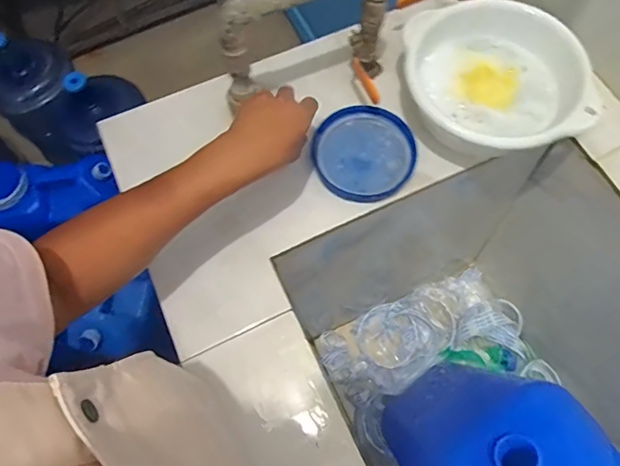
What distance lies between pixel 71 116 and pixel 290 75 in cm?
96.0

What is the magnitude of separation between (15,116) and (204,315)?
1106 millimetres

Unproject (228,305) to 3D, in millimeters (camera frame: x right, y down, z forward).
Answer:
(-90, 81, 516)

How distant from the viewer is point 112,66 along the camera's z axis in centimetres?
178.8

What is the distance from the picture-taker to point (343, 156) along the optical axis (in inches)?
22.60

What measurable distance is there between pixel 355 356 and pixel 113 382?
0.670 meters

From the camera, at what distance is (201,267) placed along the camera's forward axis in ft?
1.733

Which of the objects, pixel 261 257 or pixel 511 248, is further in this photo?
pixel 511 248

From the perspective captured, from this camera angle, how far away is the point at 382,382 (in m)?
0.842

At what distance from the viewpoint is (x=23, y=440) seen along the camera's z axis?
0.653 ft

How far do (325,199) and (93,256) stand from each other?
0.887 feet

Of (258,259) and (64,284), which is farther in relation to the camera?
(258,259)

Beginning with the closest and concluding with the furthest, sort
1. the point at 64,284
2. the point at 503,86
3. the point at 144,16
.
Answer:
the point at 64,284 < the point at 503,86 < the point at 144,16

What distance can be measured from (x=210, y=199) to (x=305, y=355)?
7.82 inches

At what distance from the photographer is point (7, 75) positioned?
3.903 ft

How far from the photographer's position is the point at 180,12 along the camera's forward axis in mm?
1743

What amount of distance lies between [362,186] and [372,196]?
0.029 m

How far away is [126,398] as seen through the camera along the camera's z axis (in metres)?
0.263

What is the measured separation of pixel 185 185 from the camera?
15.99 inches

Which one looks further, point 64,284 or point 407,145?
point 407,145

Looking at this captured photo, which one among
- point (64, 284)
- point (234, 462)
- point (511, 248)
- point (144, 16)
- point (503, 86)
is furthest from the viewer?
point (144, 16)

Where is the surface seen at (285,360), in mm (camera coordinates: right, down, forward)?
(-26, 136, 497)

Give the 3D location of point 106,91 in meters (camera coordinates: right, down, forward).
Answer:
(-0.573, -0.397, 1.309)
